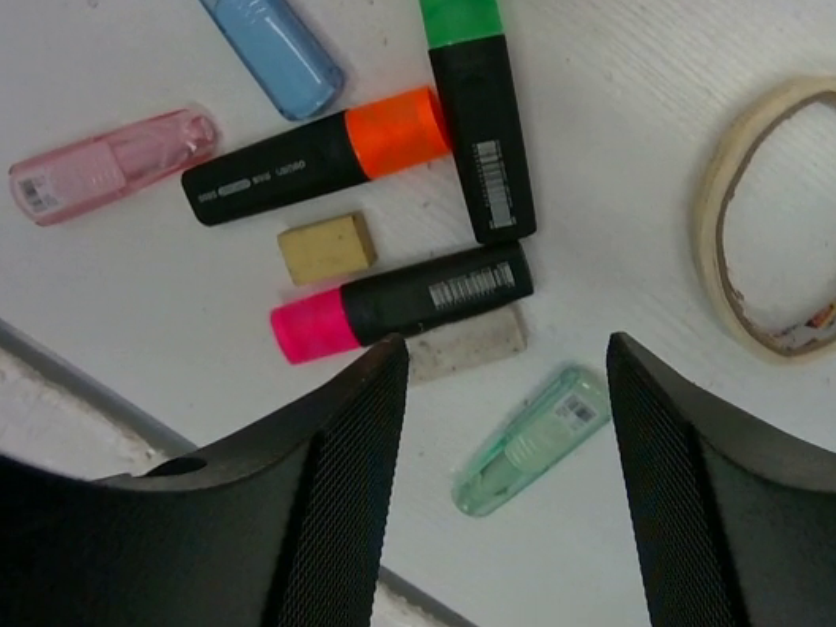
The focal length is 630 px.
Should the grey block at pixel 466,344 go down or up in the frame in order to reach the tan block at pixel 326,247?
A: up
B: down
Answer: A: up
To put the tan block at pixel 326,247 where the grey block at pixel 466,344 is, should it go right or left in the photo?
A: right
B: left
Answer: A: right
If the gripper moves 3.1 centimeters forward, will its fingertips undershoot the tan block at pixel 326,247?
A: Yes
B: No
Answer: A: Yes
Would the gripper fingertips overshoot the grey block at pixel 466,344 given a forward move of 4 centimeters?
A: No
B: Yes
Answer: A: No
